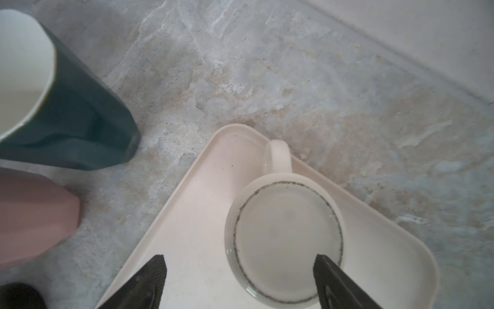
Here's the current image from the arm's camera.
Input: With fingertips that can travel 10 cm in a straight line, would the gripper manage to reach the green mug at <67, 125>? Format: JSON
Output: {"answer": false}
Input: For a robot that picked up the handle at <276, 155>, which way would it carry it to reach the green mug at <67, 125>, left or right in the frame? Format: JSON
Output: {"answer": "left"}
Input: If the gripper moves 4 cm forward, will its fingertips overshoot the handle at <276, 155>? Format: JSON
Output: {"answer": false}
